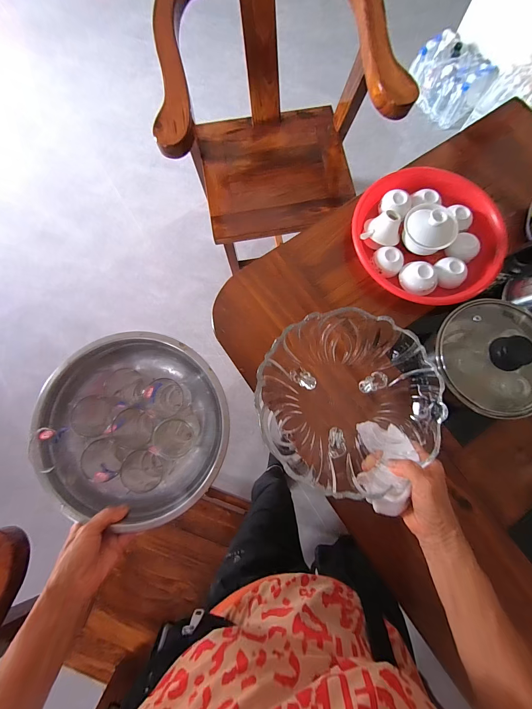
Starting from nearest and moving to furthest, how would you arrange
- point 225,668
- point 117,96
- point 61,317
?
1. point 225,668
2. point 61,317
3. point 117,96

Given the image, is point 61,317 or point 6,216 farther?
point 6,216

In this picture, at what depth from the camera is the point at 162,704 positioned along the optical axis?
24.1 centimetres

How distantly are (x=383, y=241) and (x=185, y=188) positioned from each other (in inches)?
49.12

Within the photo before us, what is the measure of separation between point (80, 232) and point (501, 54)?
199.2 centimetres

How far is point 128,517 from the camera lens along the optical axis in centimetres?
40.5

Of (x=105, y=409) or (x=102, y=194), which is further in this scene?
(x=102, y=194)

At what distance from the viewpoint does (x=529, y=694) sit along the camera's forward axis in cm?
25.6

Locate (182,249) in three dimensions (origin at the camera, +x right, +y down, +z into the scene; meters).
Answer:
(-0.375, -0.474, 1.330)

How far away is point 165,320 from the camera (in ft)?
4.221

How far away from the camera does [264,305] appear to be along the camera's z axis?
50.7cm

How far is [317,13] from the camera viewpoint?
1.517 meters

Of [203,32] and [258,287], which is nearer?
[258,287]

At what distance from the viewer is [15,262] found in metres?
1.312

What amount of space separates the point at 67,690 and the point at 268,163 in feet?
4.831

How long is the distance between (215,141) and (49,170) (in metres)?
1.115

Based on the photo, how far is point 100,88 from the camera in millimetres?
1645

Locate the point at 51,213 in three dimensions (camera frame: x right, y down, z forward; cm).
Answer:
(-104.0, -68.2, 142.4)

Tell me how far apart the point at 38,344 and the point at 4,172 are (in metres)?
1.028

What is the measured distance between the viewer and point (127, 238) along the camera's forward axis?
135.3 centimetres

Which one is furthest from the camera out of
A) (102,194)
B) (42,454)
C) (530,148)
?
(102,194)

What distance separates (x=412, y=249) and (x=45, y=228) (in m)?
1.621

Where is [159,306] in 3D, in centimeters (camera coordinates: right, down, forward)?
(-46.4, -21.0, 128.5)
